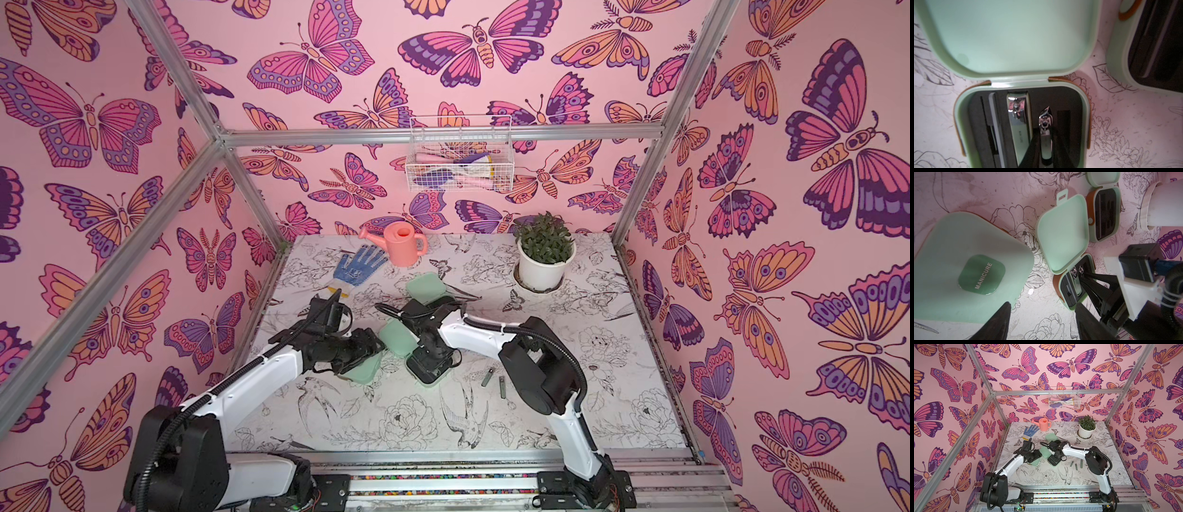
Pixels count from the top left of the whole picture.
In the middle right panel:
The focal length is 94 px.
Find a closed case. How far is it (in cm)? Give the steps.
Position in the image: (958, 242)
Endpoints: (970, 322), (976, 215)
Size in the image = sqrt((976 - 970)^2 + (322 - 215)^2) = 107 px
True size ≈ 11.2 cm
Distance = focal length * true size / size in the image = 94 * 11.2 / 107 = 9.8 cm
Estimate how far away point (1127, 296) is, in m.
0.12
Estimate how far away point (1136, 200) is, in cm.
31.2
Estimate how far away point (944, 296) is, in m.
0.09
